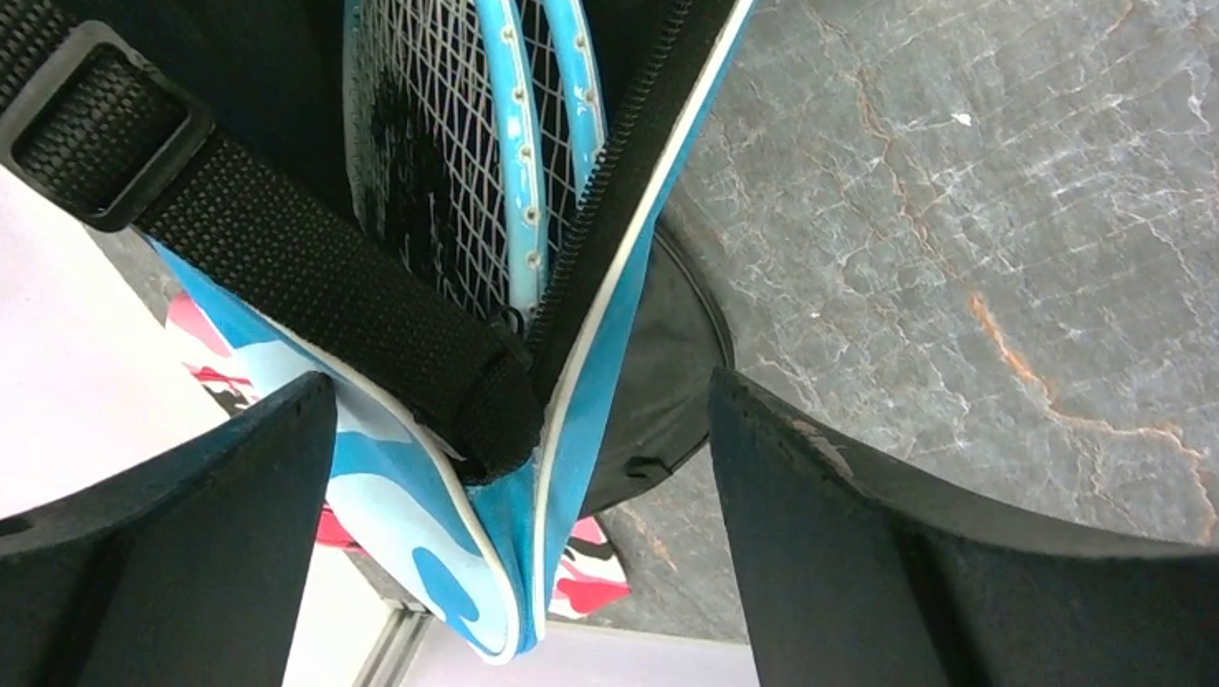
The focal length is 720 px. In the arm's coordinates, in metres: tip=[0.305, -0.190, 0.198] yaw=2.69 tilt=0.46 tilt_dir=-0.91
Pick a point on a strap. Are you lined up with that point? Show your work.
Strap: pixel (108, 136)
Going straight down, the gripper lands at: (521, 381)
Offset right in the picture ≈ -0.044 m
Offset up in the picture ≈ 0.064 m
Picture right, in the arm's axes = (cos(yaw), sin(yaw)) = (cos(2.69), sin(2.69)) = (-0.900, 0.436)
Picture up, in the arm's axes = (-sin(yaw), cos(yaw)) = (-0.436, -0.900)
Move = offset right × picture right + offset up × picture up = -0.044 × (-0.900, 0.436) + 0.064 × (-0.436, -0.900) = (0.012, -0.077) m
Goal = tip + move = (0.305, -0.190) + (0.012, -0.077) = (0.317, -0.267) m
Distance to move = √(0.012² + (-0.077)²) = 0.078 m
Lined up (within 0.02 m)? 0.078 ≥ 0.02, so no
